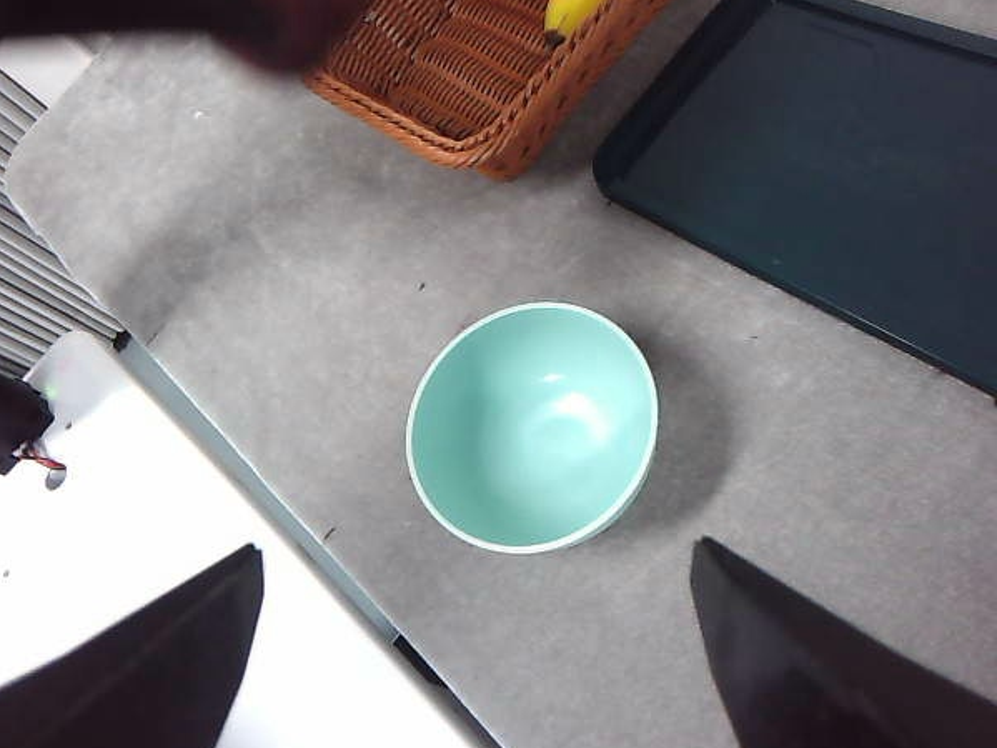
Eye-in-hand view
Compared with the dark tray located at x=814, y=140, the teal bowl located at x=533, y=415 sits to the left in the photo.
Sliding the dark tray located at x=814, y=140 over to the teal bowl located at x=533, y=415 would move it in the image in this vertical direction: down.
